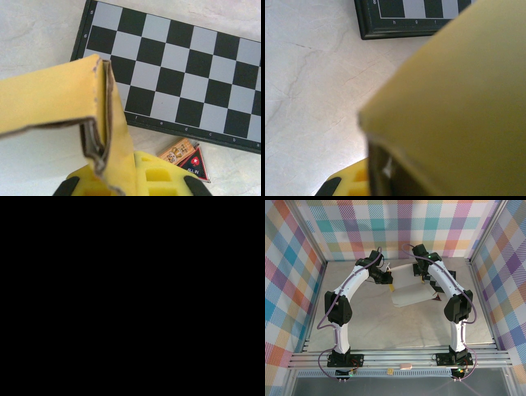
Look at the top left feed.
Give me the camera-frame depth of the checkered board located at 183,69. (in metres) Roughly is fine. 0.25 metres.
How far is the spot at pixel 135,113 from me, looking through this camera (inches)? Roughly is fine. 10 inches.
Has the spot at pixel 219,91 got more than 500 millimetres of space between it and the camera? Nope.
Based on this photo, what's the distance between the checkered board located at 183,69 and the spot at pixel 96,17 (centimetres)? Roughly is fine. 16 centimetres.
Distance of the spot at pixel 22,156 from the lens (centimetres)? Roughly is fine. 27 centimetres.
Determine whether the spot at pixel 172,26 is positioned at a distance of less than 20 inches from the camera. Yep.
